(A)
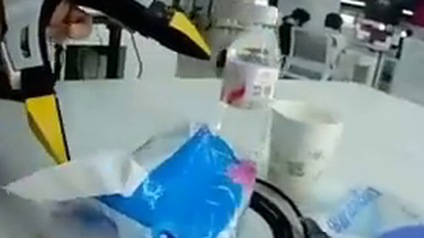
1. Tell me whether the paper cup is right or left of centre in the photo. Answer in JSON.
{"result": "right"}
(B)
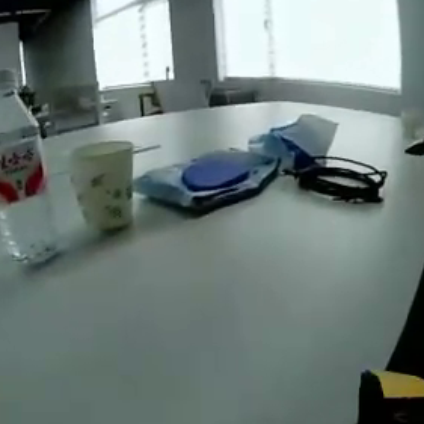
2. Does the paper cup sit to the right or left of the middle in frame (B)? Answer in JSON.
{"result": "left"}
